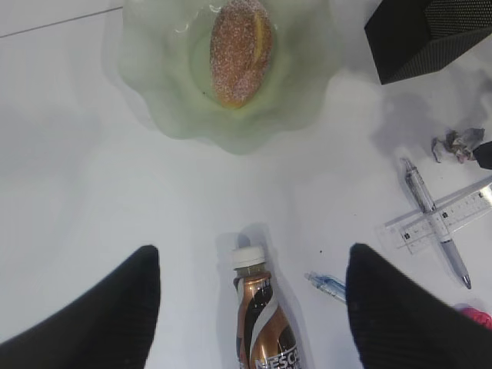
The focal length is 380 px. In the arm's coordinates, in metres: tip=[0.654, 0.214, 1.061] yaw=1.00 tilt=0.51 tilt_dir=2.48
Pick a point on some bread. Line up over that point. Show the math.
Bread: at (241, 41)
Spot straight below the gripper: (236, 237)
Gap right in the picture ≈ 0.001 m
Gap up in the picture ≈ 0.186 m
Picture right, in the arm's axes = (cos(yaw), sin(yaw)) = (cos(1.00), sin(1.00)) = (0.540, 0.841)
Picture up, in the arm's axes = (-sin(yaw), cos(yaw)) = (-0.841, 0.540)
Move = gap right · picture right + gap up · picture up = 0.001 · (0.540, 0.841) + 0.186 · (-0.841, 0.540) = (-0.156, 0.101) m
Goal = tip + move = (0.654, 0.214) + (-0.156, 0.101) = (0.498, 0.315) m
Distance to move = √((-0.156)² + 0.101²) = 0.186 m
Lined up before the move (within 0.02 m)? 0.186 ≥ 0.02, so no
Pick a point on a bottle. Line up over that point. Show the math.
Bottle: at (265, 344)
Spot straight below the gripper: (236, 237)
Gap right in the picture ≈ 0.026 m
Gap up in the picture ≈ -0.090 m
Picture right, in the arm's axes = (cos(yaw), sin(yaw)) = (cos(1.00), sin(1.00)) = (0.540, 0.841)
Picture up, in the arm's axes = (-sin(yaw), cos(yaw)) = (-0.841, 0.540)
Move = gap right · picture right + gap up · picture up = 0.026 · (0.540, 0.841) + (-0.090) · (-0.841, 0.540) = (0.090, -0.027) m
Goal = tip + move = (0.654, 0.214) + (0.090, -0.027) = (0.744, 0.187) m
Distance to move = √(0.090² + (-0.027)²) = 0.094 m
Lined up before the move (within 0.02 m)? 0.094 ≥ 0.02, so no
